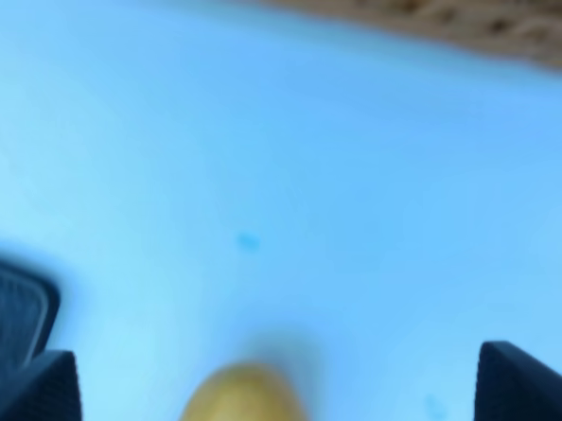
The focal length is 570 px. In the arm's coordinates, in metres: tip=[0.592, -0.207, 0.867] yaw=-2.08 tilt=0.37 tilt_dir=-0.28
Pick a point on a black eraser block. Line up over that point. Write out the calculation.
Black eraser block: at (8, 306)
Going straight down, the gripper lands at: (283, 286)
Gap right in the image ~ -0.120 m
Gap up in the image ~ -0.009 m
Image right, in the arm's axes = (cos(yaw), sin(yaw)) = (cos(-2.08), sin(-2.08)) = (-0.487, -0.873)
Image up, in the arm's axes = (-sin(yaw), cos(yaw)) = (0.873, -0.487)
Move = gap right * image right + gap up * image up = -0.120 * (-0.487, -0.873) + (-0.009) * (0.873, -0.487) = (0.051, 0.109) m
New position = tip + move = (0.592, -0.207) + (0.051, 0.109) = (0.643, -0.098) m
Distance to move = sqrt(0.051**2 + 0.109**2) = 0.120 m
Lined up already (within 0.02 m)? 0.120 >= 0.02, so no
